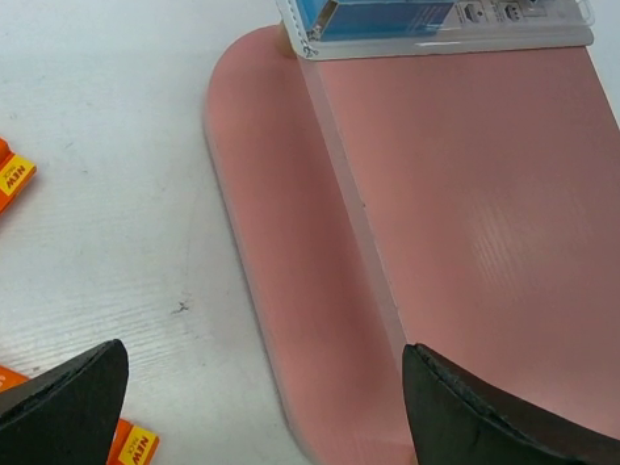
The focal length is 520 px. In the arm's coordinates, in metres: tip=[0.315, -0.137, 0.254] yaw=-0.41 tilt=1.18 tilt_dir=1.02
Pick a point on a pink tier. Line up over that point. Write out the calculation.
Pink tier: at (485, 234)
Spot straight below the gripper: (171, 401)
Offset right in the picture ≈ 0.121 m
Offset up in the picture ≈ 0.071 m
Picture right, in the arm's axes = (cos(yaw), sin(yaw)) = (cos(-0.41), sin(-0.41)) = (0.917, -0.399)
Picture up, in the arm's axes = (-sin(yaw), cos(yaw)) = (0.399, 0.917)
Move = offset right × picture right + offset up × picture up = 0.121 × (0.917, -0.399) + 0.071 × (0.399, 0.917) = (0.139, 0.017) m
Target = tip + move = (0.315, -0.137) + (0.139, 0.017) = (0.454, -0.120) m
Distance to move = √(0.139² + 0.017²) = 0.140 m
Lined up to begin with (within 0.02 m)? 0.140 ≥ 0.02, so no
